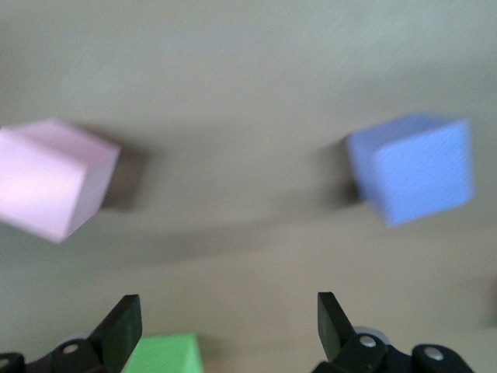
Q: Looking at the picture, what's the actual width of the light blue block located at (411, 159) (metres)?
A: 0.087 m.
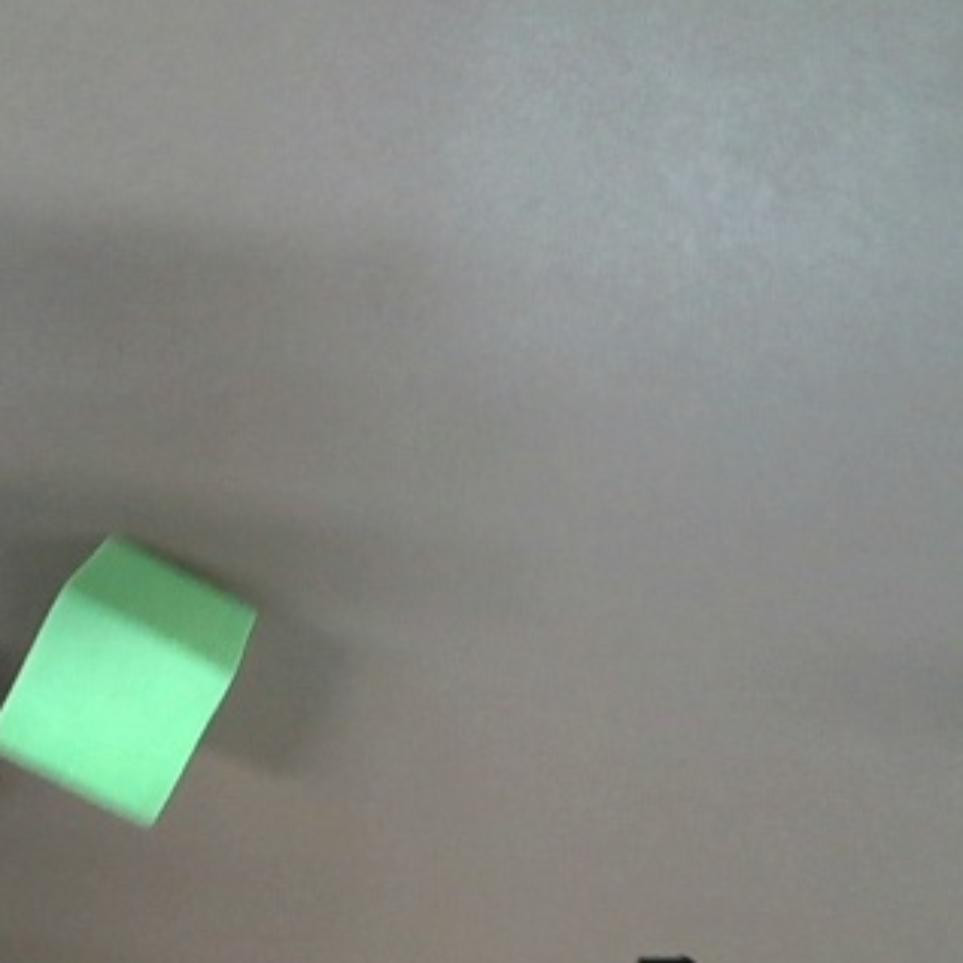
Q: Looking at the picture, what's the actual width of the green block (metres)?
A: 0.059 m.
